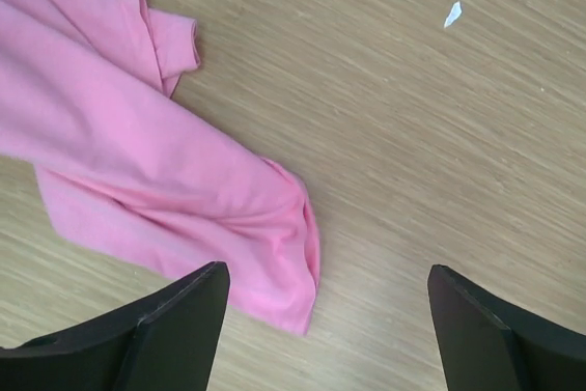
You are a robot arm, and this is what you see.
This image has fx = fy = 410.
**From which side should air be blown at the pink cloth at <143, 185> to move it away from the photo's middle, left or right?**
Right.

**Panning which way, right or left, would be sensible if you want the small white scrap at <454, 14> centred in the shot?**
Right.

